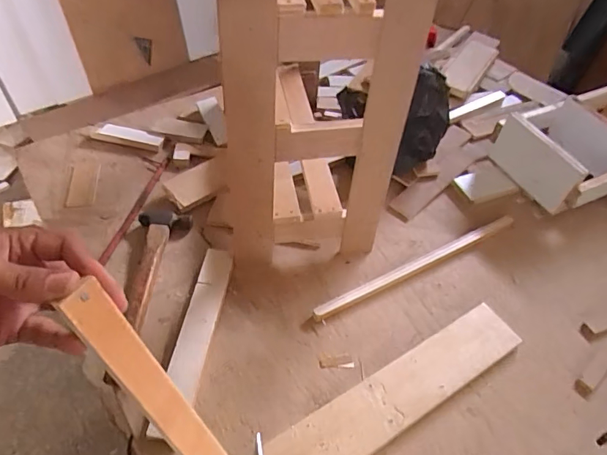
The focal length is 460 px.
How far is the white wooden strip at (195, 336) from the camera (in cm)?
67.1
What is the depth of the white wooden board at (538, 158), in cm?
87.7
